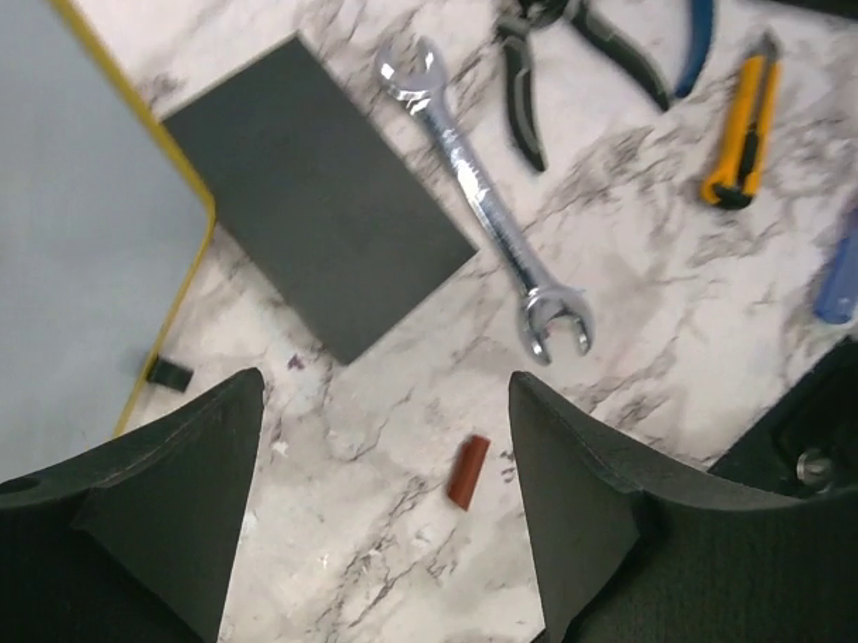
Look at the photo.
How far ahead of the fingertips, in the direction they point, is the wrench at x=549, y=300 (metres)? 0.145
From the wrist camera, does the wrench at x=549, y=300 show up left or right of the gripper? right
